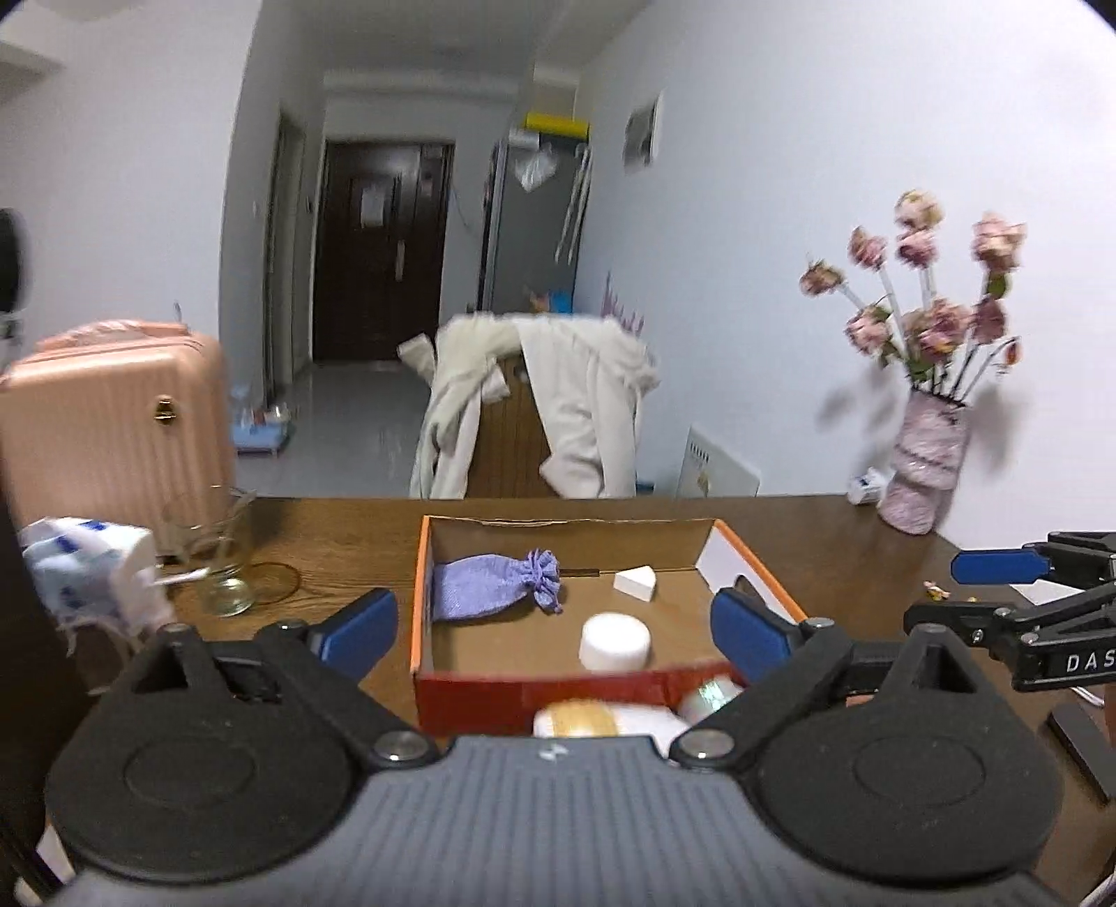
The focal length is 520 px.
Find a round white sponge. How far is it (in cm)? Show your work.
Position in the image: (616, 640)
Endpoints: (580, 642), (651, 642)
Size in the image = 651 - 580 = 71 px
Actual size ≈ 6.1 cm
Depth = focal length * actual size / size in the image = 520 * 6.1 / 71 = 44.7 cm
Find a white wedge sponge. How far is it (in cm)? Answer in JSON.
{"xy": [635, 581], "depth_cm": 53.5}
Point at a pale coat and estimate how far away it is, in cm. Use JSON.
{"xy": [585, 401], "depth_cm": 122.0}
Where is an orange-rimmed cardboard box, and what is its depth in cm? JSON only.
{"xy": [424, 559], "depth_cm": 43.8}
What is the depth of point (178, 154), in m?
1.74
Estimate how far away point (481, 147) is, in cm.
398.4
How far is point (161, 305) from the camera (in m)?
2.03
